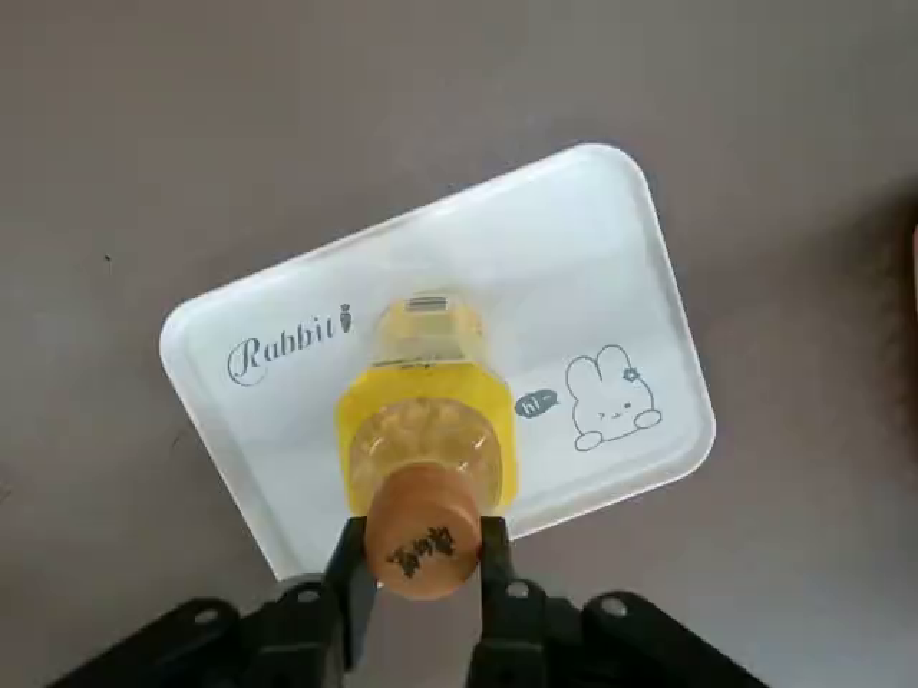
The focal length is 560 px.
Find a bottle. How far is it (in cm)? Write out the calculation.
Position in the image: (425, 419)
Edges: (340, 453), (514, 439)
Size in the image = sqrt((514 - 340)^2 + (453 - 439)^2) = 175 px
True size ≈ 5.8 cm
Distance = focal length * true size / size in the image = 560 * 5.8 / 175 = 18.6 cm
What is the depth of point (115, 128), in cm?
31.4
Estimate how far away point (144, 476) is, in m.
0.362
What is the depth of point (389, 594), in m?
0.387
